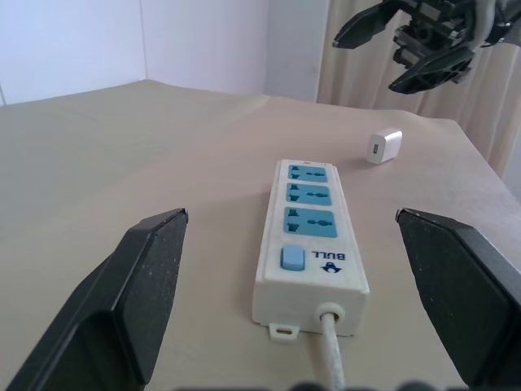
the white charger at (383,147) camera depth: 39 cm
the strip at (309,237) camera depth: 19 cm
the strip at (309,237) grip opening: 5 cm
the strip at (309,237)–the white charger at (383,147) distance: 25 cm
